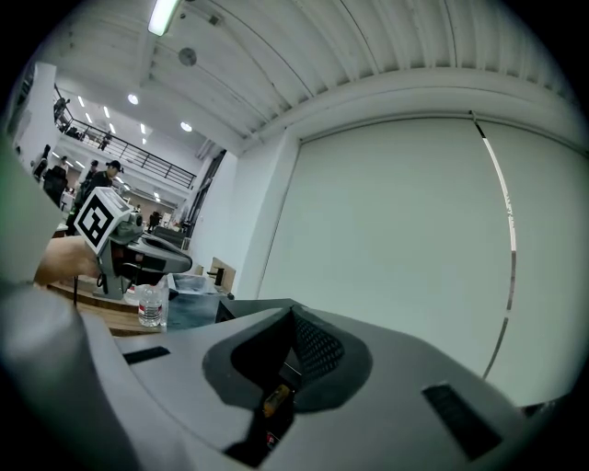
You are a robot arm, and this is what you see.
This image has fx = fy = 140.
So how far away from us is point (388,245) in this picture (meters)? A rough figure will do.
Approximately 0.69 metres
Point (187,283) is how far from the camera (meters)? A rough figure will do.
Approximately 1.06 metres
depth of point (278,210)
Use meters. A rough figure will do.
Approximately 1.30 metres
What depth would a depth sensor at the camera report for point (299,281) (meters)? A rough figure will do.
Approximately 0.98 metres
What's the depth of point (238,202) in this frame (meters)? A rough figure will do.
Approximately 1.48 metres
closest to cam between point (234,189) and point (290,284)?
Point (290,284)
